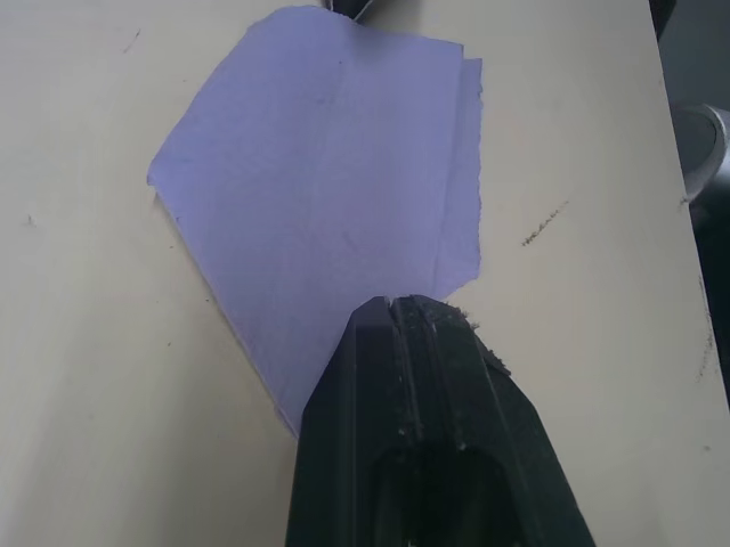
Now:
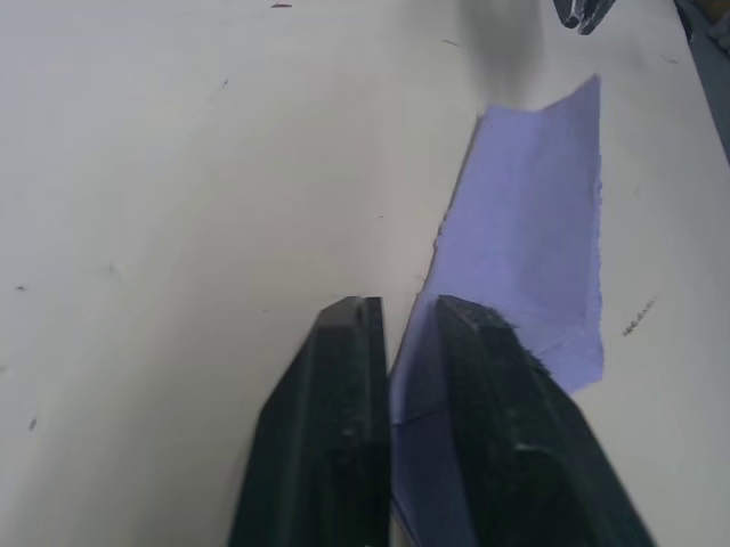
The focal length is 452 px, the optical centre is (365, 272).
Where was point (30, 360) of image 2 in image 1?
[9, 355]
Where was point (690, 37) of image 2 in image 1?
out of view
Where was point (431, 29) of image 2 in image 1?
out of view
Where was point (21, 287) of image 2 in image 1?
out of view
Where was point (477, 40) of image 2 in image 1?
out of view
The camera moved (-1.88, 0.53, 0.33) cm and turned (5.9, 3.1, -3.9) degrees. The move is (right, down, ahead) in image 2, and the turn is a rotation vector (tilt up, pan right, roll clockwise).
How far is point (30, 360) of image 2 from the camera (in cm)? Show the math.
Match in image 1: (9, 355)
Lens distortion: small
With the camera's turn undone = (9, 355) rotated by (-5.9, -3.1, 3.9) degrees = (-48, 382)
Parallax in x = -48 − 30 = -78 px
Pixels from centre = -48 − 365 = -413 px
Depth = (focal length × move right − pixels from centre × move ahead) ÷ parallax = (452 × (-1.88) − (-413) × 0.33) ÷ (-78) = (-849.76 − (-136.29)) ÷ (-78) = -713.47 ÷ (-78) = 9.1 cm
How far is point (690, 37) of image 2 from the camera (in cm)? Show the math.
Match in image 1: out of view, so can't triangulate
Estimated depth ≈ 19.5 cm
